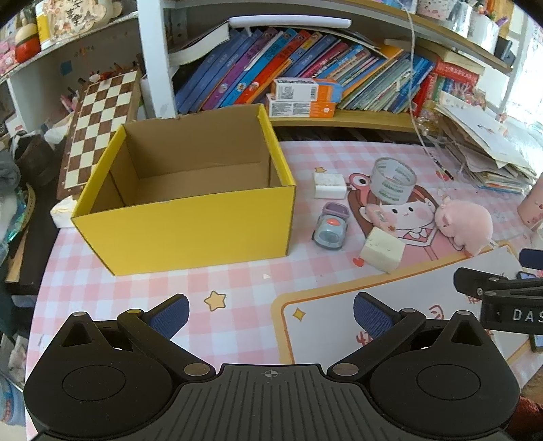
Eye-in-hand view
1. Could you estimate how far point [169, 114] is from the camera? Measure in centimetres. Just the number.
41.2
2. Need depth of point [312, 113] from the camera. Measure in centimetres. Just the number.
49.4
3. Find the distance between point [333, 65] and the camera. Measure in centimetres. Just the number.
45.5
